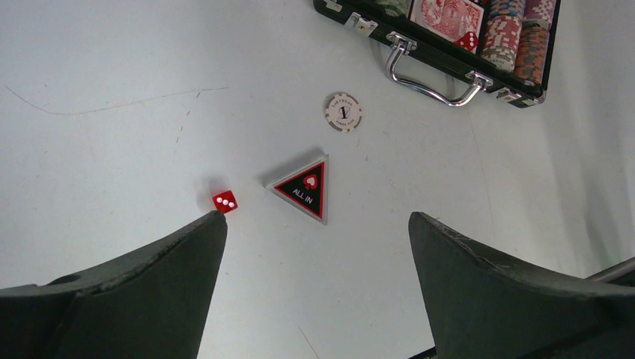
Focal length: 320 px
| the silver handle at pixel (404, 44) depth estimate | 33 centimetres |
| the die at pixel (228, 203) depth estimate | 28 centimetres |
| the white chip at pixel (342, 110) depth estimate | 33 centimetres |
| the silver handle at pixel (404, 44) side relative to gripper (left/right) | right |
